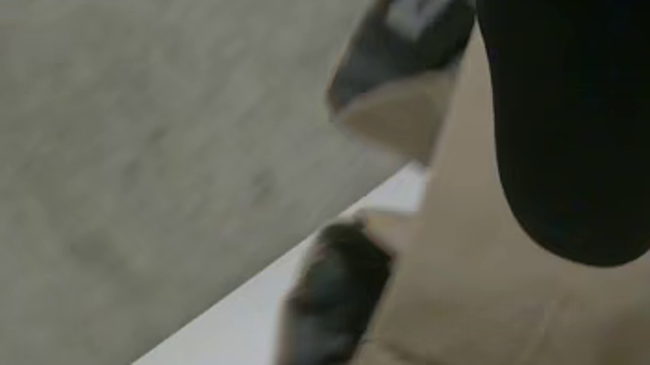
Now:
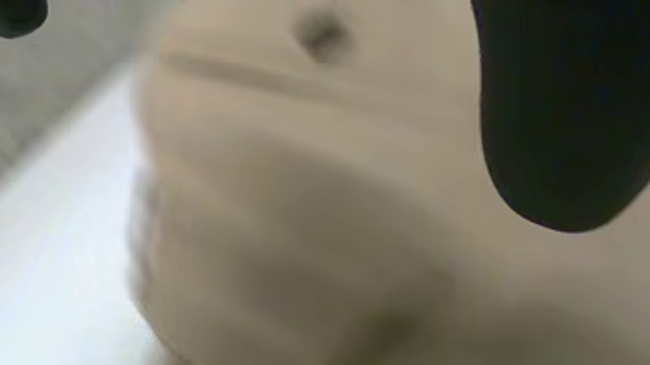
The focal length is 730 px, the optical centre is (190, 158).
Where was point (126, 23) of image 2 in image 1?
[274, 244]
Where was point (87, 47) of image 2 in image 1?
[232, 263]
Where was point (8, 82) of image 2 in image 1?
[147, 288]
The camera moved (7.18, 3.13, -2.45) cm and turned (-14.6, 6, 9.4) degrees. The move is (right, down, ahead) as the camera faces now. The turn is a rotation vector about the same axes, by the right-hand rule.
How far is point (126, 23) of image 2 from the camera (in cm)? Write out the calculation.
Same point in image 1: (274, 244)
Lens distortion: small
With the camera's turn undone = (274, 244) rotated by (14.6, -6, -9.4) degrees = (195, 49)
Parallax in x = 195 - 126 = 69 px
Pixels from centre = 195 - 190 = 5 px
Depth = (focal length * move right - pixels from centre * move ahead) / parallax = (730 * 7.18 - 5 * (-2.45)) / 69 = (5241.4 - (-12.25)) / 69 = 5253.65 / 69 = 76.1 cm
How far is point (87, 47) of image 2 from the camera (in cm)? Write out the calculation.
Same point in image 1: (232, 263)
Lens distortion: small
With the camera's turn undone = (232, 263) rotated by (14.6, -6, -9.4) degrees = (157, 75)
Parallax in x = 157 - 87 = 70 px
Pixels from centre = 157 - 190 = -33 px
Depth = (focal length * move right - pixels from centre * move ahead) / parallax = (730 * 7.18 - (-33) * (-2.45)) / 70 = (5241.4 - 80.85) / 70 = 5160.55 / 70 = 73.7 cm
